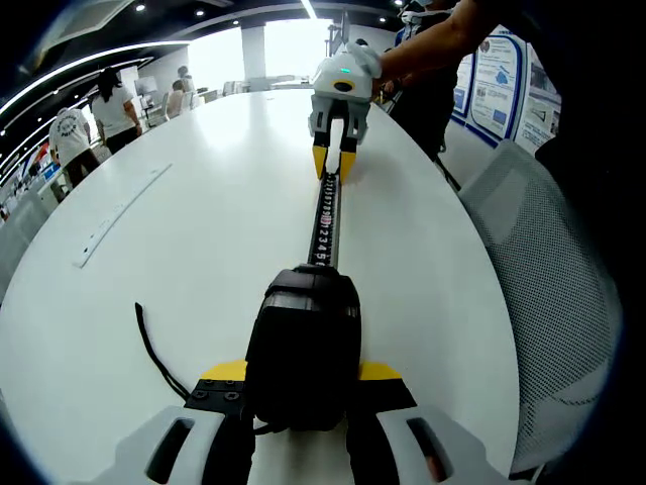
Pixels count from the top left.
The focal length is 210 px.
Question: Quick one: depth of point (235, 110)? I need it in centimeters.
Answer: 73.7 centimeters

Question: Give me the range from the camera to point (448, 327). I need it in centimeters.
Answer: 15.6 centimeters

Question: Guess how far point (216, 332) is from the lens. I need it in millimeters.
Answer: 154 millimeters

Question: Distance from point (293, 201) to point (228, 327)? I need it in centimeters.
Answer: 17.3 centimeters

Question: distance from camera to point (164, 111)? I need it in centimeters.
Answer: 246.5 centimeters

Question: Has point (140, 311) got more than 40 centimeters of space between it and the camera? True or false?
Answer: False

